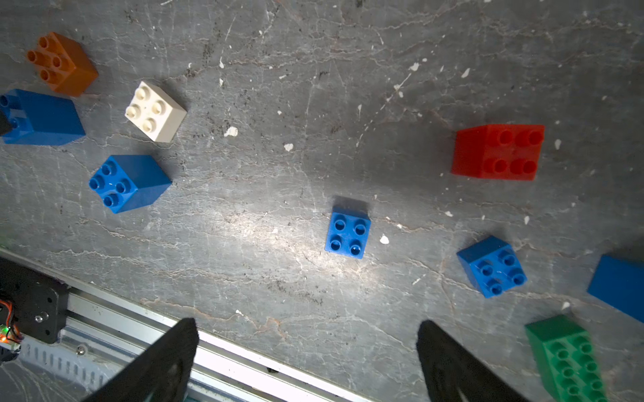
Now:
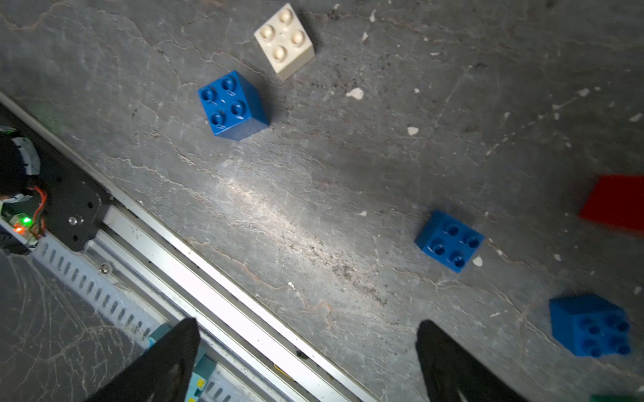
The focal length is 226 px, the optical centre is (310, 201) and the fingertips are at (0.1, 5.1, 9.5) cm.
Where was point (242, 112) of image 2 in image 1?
[127, 188]
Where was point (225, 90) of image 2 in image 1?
[108, 175]
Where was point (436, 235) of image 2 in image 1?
[331, 232]
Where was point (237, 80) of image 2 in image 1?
[115, 162]
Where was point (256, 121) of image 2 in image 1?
[147, 188]
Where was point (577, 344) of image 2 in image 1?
[482, 287]
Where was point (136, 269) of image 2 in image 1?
[108, 341]
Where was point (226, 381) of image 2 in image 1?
out of view
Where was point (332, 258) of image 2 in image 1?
[264, 278]
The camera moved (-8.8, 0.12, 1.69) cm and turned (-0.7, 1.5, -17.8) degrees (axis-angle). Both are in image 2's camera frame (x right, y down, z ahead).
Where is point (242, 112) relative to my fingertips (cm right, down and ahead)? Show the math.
Same point in image 1: (127, 188)
Lens distortion: small
Corrected for the turn = (127, 188) rotated by (0.7, -1.5, 17.8) degrees = (130, 127)
Parallax in x = 130 - 242 = -112 px
Pixels from centre = 130 - 310 = -180 px
Depth = (focal length * move right - pixels from centre * move ahead) / parallax = (226 * (-8.8) - (-180) * 1.69) / (-112) = (-1988.8 - (-304.2)) / (-112) = -1684.6 / (-112) = 15.0 cm
Right of the camera ~ -4.6 cm
Down from the camera ~ -5.5 cm
From the fingertips = (right, down, depth) - fingertips = (-4.6, -5.5, 15.0) - (0.1, 5.1, 9.5) = (-4.7, -10.6, 5.5) cm
Would the fingertips close on that exact spot? no
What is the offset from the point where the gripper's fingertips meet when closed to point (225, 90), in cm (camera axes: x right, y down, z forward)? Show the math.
Same point in image 1: (108, 175)
Lens distortion: small
Corrected for the turn = (108, 175) rotated by (0.7, -1.5, 17.8) degrees = (115, 109)
Parallax in x = 115 - 225 = -110 px
Pixels from centre = 115 - 310 = -195 px
Depth = (focal length * move right - pixels from centre * move ahead) / parallax = (226 * (-8.8) - (-195) * 1.69) / (-110) = (-1988.8 - (-329.55)) / (-110) = -1659.25 / (-110) = 15.1 cm
Right of the camera ~ -5.7 cm
Down from the camera ~ -6.9 cm
From the fingertips = (right, down, depth) - fingertips = (-5.7, -6.9, 15.1) - (0.1, 5.1, 9.5) = (-5.8, -12.0, 5.6) cm
Would the fingertips close on that exact spot? no
